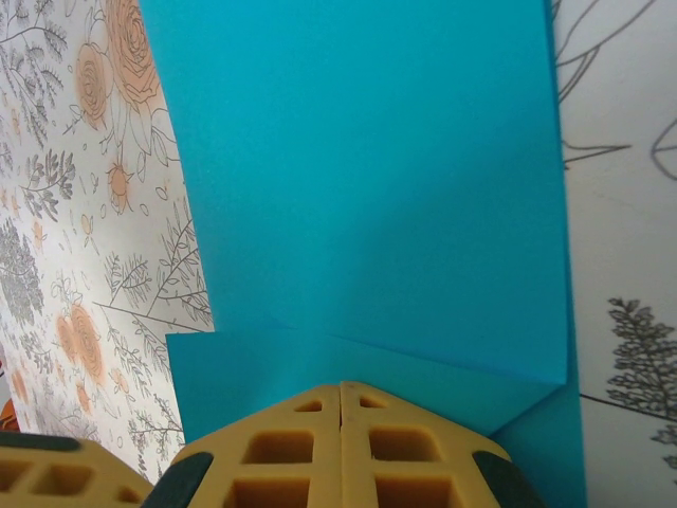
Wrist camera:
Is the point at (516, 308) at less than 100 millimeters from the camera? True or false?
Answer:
True
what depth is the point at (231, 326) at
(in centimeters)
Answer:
12.1 centimeters
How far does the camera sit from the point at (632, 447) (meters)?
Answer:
0.057 meters
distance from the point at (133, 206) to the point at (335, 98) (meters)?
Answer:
0.103 meters
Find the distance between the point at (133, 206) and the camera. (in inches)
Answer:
5.9 inches
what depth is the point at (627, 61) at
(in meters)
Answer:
0.049 meters
